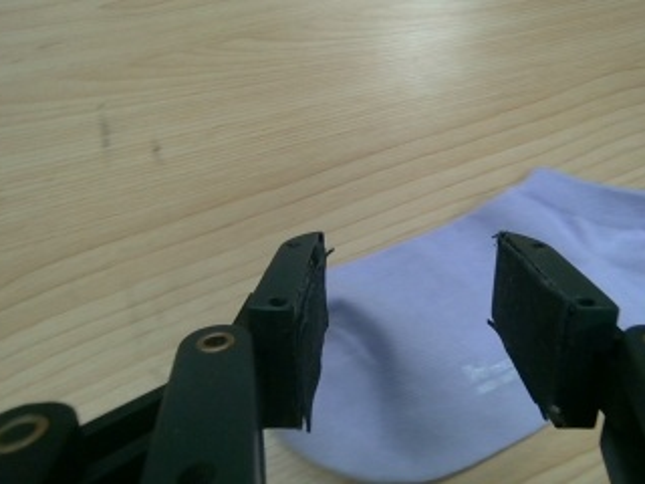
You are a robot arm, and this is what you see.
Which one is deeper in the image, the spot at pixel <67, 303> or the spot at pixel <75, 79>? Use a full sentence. Between the spot at pixel <67, 303> and the spot at pixel <75, 79>, the one that lies farther from the camera is the spot at pixel <75, 79>.
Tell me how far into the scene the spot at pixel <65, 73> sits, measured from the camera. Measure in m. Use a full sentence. In this image, the depth of the spot at pixel <65, 73> is roughly 0.231 m.
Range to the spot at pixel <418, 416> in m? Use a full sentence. The photo places the spot at pixel <418, 416> at a depth of 0.140 m.
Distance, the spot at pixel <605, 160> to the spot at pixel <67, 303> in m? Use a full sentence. The distance from the spot at pixel <605, 160> to the spot at pixel <67, 303> is 0.239 m.
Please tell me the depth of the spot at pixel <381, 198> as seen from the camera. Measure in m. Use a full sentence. The z-distance from the camera to the spot at pixel <381, 198> is 0.190 m.
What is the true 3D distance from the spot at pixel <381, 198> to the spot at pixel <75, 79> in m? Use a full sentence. Taking depth into account, the spot at pixel <381, 198> and the spot at pixel <75, 79> are 0.165 m apart.
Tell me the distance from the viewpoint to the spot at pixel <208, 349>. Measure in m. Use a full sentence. From the lens, the spot at pixel <208, 349> is about 0.069 m away.
